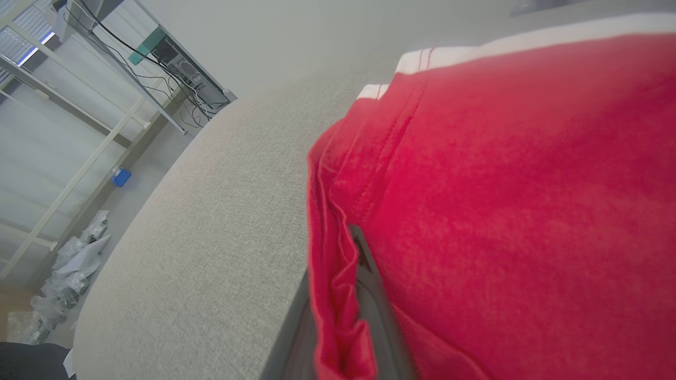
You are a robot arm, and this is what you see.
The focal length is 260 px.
**Question:** Can you tell me which is farther away, point <299, 12> or point <193, 250>?
**Answer:** Point <299, 12>

**Question:** Please determine how far apart point <88, 165> and point <193, 250> are.
**Answer:** ~68.9 inches

**Question:** From the camera, how far is point <88, 165>?
**Answer:** ~55.7 inches

**Question:** Which is the more faraway one, point <290, 29> or point <132, 344>?
**Answer:** Point <290, 29>

**Question:** What's the distance to point <141, 126> from the camera position?
**Answer:** ~61.5 inches

**Question:** Checking: how far is point <132, 344> from point <290, 29>?
**Answer:** ~27.4 inches

**Question:** What's the depth of point <257, 35> in this frame?
**Answer:** ~27.1 inches

**Question:** How far is point <299, 12> away from point <141, 126>?
**Answer:** ~58.6 inches

